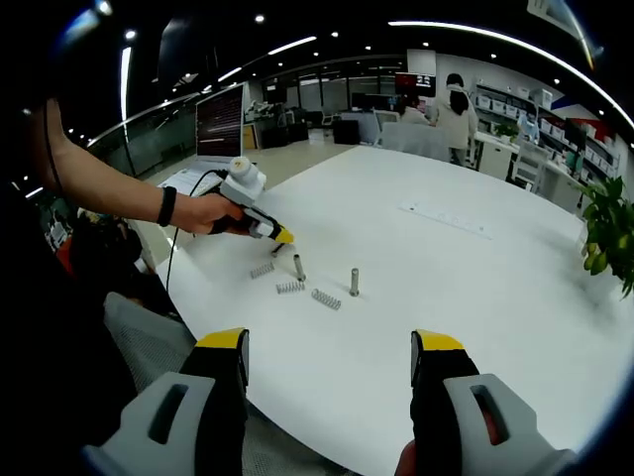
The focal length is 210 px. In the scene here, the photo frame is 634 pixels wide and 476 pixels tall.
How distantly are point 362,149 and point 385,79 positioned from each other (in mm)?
4718

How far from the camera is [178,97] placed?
3.617 metres

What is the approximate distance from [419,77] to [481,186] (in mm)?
2839

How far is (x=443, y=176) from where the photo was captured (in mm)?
765

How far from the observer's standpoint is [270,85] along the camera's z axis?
4535 mm

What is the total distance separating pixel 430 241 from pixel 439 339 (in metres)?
0.412

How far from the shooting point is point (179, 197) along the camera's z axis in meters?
0.265

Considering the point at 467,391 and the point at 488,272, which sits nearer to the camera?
the point at 467,391

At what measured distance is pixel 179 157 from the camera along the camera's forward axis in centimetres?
430.6

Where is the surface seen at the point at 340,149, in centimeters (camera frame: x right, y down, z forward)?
(30.8, -191.8, 402.8)

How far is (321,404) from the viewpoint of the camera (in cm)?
21.5

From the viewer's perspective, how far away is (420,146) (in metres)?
1.121

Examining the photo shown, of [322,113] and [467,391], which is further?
[322,113]

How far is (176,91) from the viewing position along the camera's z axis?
3.500m

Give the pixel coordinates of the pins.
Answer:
[354, 281]

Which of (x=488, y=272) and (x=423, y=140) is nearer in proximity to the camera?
(x=488, y=272)

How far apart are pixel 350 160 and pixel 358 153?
0.464 ft

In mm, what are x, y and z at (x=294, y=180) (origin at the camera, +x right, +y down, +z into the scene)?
(-119, -238, 787)
